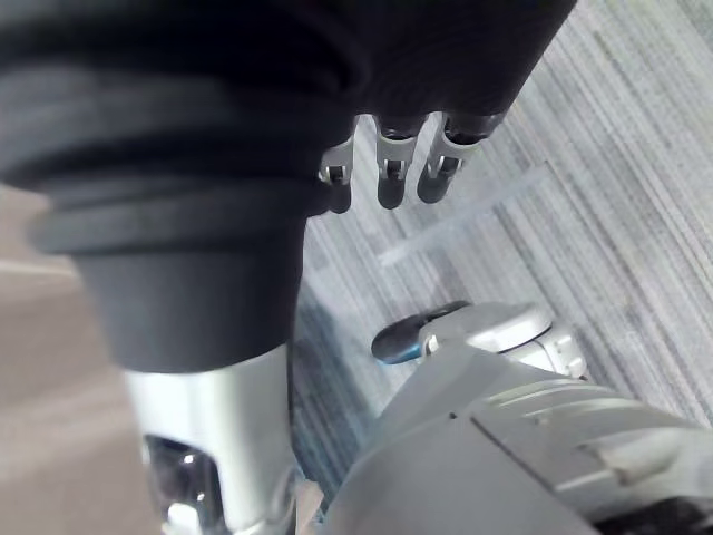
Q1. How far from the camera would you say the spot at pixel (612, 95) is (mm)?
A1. 512 millimetres.

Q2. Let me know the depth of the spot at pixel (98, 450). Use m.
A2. 0.246 metres.

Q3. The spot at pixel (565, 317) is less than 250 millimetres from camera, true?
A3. No.

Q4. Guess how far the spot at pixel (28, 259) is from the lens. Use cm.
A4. 26.8 centimetres.

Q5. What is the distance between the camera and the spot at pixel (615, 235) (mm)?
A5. 514 millimetres.

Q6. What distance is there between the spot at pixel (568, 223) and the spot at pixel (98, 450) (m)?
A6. 0.637 metres.

